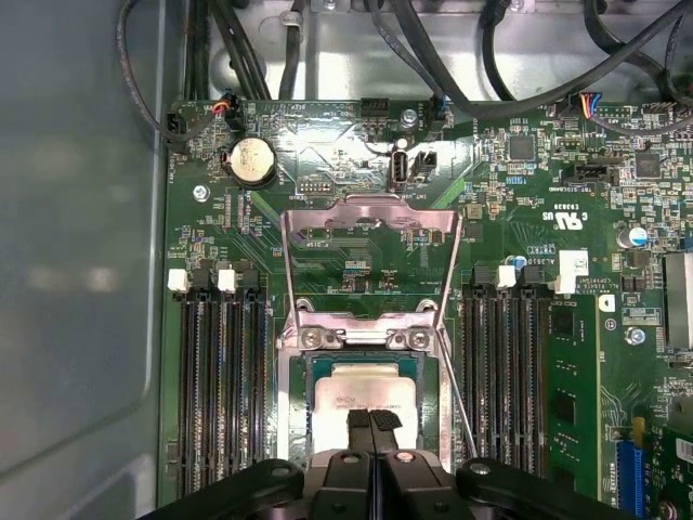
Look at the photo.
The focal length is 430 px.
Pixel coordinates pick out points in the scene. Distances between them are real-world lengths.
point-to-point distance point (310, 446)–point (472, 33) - 21.2 cm
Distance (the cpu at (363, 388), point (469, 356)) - 4.9 cm
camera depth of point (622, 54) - 18.2 cm
